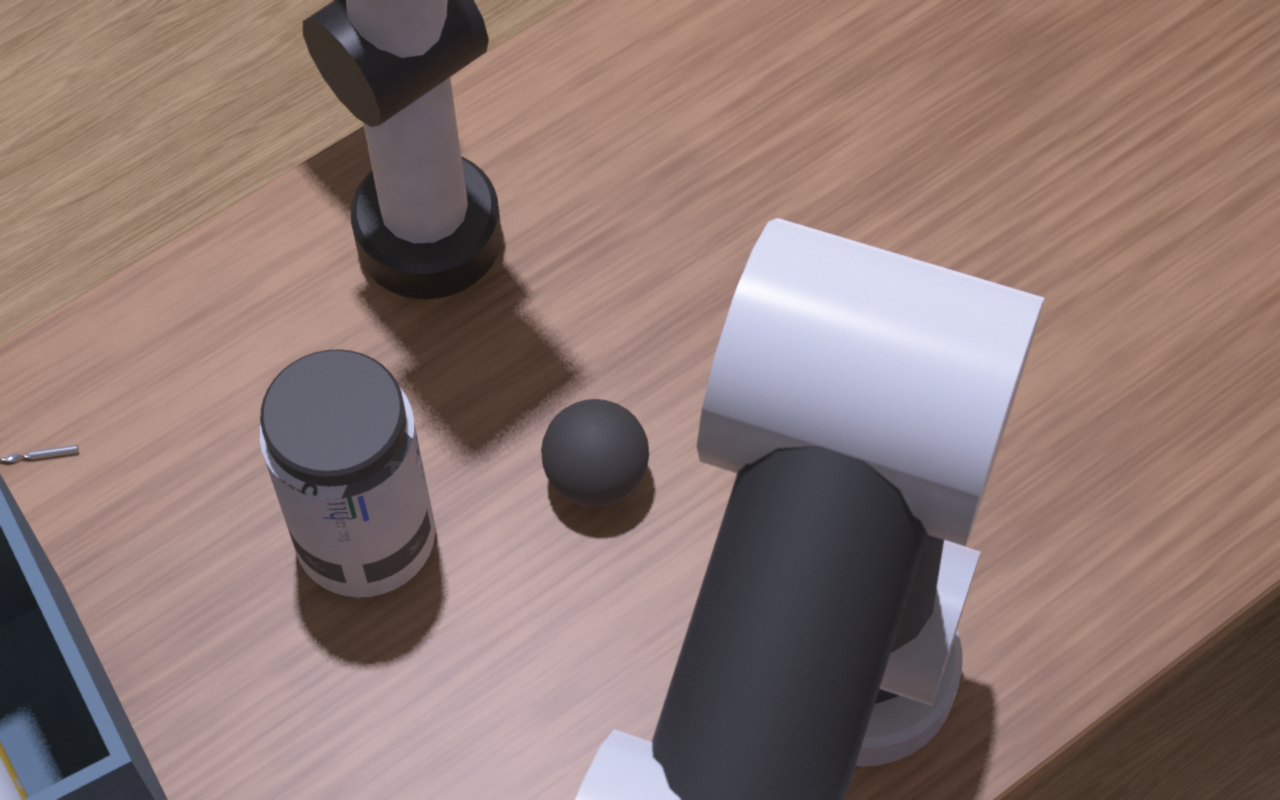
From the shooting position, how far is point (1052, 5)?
137.8cm

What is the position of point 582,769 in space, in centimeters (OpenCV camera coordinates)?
(-2.9, 18.5, 115.3)

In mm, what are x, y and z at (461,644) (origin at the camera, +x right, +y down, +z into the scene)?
(-92, 126, 1186)

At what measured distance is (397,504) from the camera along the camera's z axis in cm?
112.2

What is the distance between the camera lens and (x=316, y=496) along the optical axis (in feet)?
3.575

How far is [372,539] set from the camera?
1136mm

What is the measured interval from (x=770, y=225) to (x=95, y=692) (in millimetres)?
414

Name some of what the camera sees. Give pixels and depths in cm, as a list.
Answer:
- ball [595,452]: 117.7 cm

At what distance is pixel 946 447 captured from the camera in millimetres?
638

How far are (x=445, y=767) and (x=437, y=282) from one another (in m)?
0.273

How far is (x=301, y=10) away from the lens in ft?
7.474

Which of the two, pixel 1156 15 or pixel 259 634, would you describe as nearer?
pixel 259 634

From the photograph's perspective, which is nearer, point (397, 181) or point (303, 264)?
point (397, 181)

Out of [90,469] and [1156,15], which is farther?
[1156,15]

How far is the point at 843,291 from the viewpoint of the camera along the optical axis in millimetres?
648

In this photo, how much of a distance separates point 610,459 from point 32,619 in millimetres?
311

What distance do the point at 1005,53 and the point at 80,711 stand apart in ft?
2.125

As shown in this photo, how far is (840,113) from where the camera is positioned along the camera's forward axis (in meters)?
1.342
